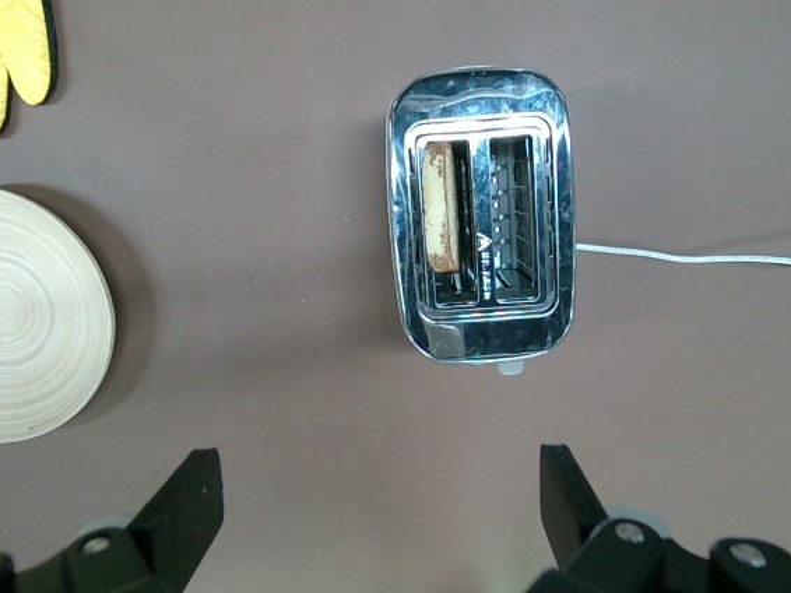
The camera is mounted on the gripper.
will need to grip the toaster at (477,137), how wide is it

154 mm

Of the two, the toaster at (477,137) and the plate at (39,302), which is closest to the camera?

the toaster

